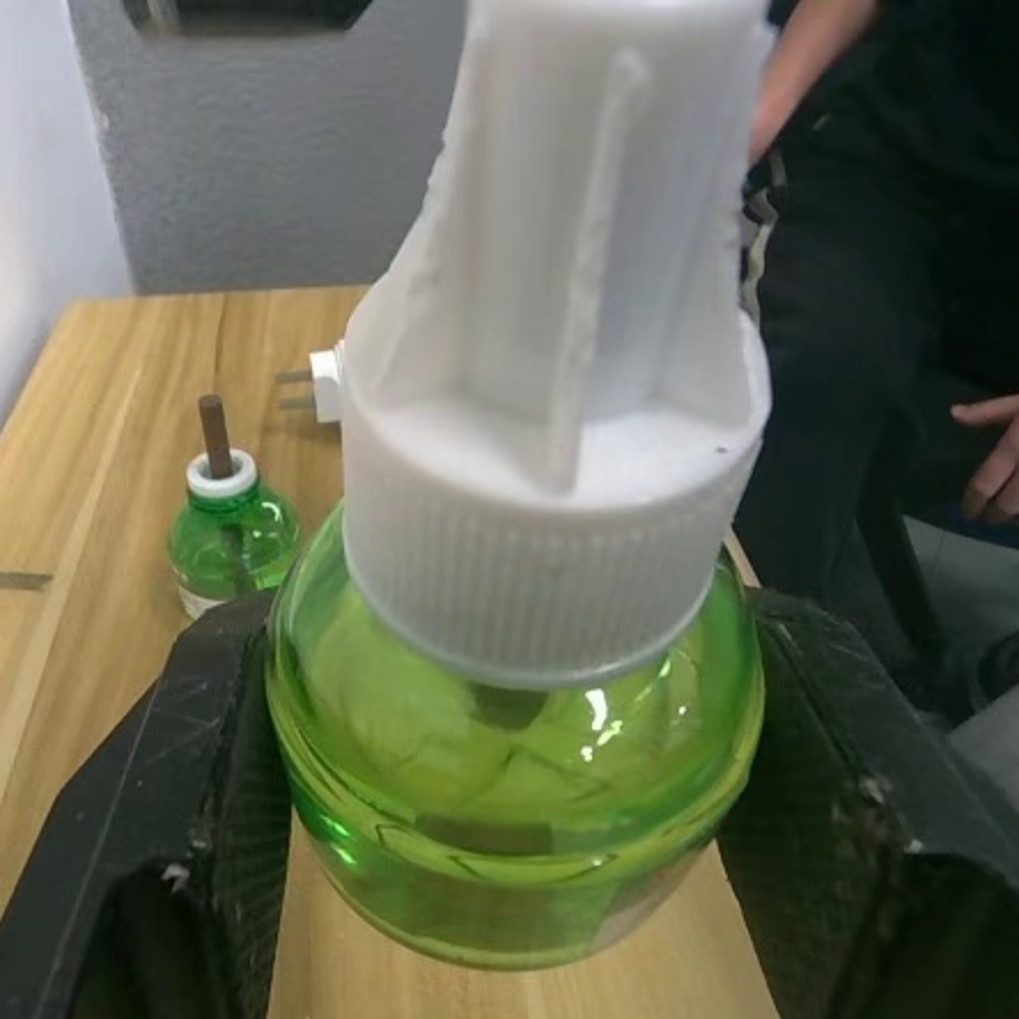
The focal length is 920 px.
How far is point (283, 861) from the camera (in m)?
0.077
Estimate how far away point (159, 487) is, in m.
0.362
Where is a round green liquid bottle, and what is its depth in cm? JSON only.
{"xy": [501, 827], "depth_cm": 6.4}
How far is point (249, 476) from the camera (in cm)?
28.2
